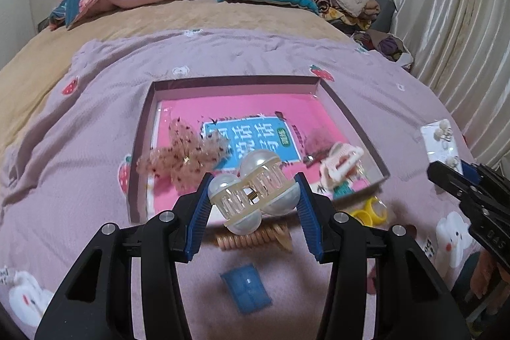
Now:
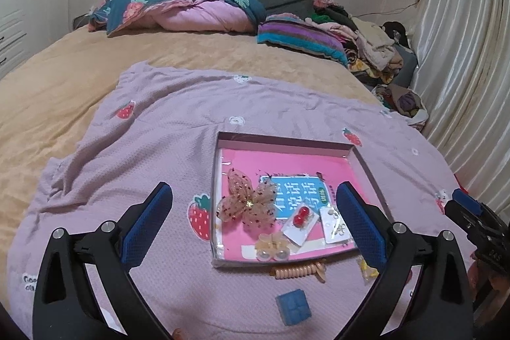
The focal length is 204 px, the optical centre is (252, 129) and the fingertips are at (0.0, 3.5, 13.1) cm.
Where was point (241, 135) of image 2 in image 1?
[178, 81]
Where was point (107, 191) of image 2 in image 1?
[50, 168]
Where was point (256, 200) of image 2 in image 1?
[196, 151]
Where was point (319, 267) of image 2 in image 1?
[279, 233]
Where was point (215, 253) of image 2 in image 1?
[139, 219]
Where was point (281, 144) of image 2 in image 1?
[227, 84]
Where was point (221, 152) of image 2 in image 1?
[161, 104]
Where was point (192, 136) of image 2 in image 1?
[128, 93]
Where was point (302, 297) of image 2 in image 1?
[253, 276]
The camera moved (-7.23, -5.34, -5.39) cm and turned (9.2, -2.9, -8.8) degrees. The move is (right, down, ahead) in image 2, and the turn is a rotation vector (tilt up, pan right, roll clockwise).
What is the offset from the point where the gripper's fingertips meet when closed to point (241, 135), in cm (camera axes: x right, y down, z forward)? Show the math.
Same point in image 1: (178, 81)
Lens distortion: too large to triangulate
Depth ≈ 37.1 cm
Right of the camera = (x - centre x) * depth / focal length = (241 - 252) * 37.1 / 204 = -2.0 cm
Down from the camera = (y - centre y) * depth / focal length = (135 - 129) * 37.1 / 204 = 1.1 cm
From the fingertips = (right, down, depth) - fingertips = (-2.0, 1.1, 37.1) - (0.0, 3.5, 13.1) = (-2.0, -2.4, 24.0) cm
Between the fingers? no
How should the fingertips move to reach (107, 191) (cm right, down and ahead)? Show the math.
Same point in image 1: (50, 168)
Lens distortion: too large to triangulate
Depth ≈ 24.0 cm
Right of the camera ≈ -21.9 cm
Down from the camera ≈ 9.4 cm
From the fingertips = (right, down, depth) - fingertips = (-21.9, 9.4, 24.0) - (0.0, 3.5, 13.1) = (-21.9, 5.9, 10.9) cm
Between the fingers? no
